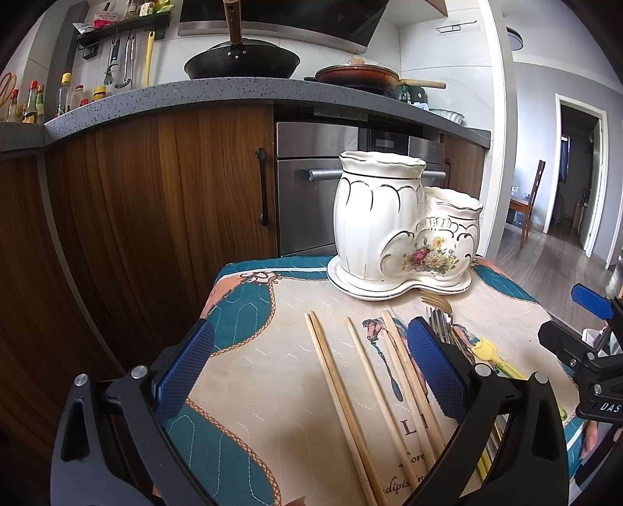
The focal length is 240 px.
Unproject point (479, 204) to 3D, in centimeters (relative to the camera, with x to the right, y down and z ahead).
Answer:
(18.8, -5.7, 21.1)

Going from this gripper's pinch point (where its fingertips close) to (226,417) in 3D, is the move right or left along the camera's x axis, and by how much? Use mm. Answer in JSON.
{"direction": "left", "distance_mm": 57}

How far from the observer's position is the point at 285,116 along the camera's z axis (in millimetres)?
451

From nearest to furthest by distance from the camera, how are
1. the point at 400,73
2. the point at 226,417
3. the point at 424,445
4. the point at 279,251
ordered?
1. the point at 424,445
2. the point at 226,417
3. the point at 279,251
4. the point at 400,73

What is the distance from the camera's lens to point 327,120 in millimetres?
523

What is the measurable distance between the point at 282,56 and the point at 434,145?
1.781 feet

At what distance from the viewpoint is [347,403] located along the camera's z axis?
0.490 ft

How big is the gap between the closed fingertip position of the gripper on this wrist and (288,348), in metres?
0.085

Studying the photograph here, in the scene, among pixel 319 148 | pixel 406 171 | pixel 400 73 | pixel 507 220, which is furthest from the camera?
pixel 507 220

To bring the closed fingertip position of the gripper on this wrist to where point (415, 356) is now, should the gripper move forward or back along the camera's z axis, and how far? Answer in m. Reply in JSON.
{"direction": "back", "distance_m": 0.032}

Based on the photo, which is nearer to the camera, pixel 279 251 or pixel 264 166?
pixel 264 166

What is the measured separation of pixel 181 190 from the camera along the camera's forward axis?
37.3 centimetres

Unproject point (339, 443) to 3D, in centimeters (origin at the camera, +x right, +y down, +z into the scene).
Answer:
(2.0, 12.3, 12.0)

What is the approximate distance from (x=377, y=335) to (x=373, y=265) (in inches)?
2.64

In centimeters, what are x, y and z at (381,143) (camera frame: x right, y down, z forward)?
(18.7, -28.4, 54.5)

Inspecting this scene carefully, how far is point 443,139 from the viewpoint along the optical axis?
66.0cm

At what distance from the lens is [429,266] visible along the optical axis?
0.765 feet

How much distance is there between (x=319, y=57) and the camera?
856 mm

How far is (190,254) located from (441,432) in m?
0.468

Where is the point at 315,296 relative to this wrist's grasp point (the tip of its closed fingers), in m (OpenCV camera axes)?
(0.008, 0.011, 0.133)

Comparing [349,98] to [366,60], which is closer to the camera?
[349,98]

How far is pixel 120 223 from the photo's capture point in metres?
0.333

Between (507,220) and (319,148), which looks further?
(507,220)

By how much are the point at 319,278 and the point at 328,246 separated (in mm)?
301

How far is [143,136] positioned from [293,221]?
352 millimetres

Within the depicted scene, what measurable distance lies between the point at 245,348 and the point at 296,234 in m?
0.363

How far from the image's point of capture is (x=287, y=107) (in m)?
0.458
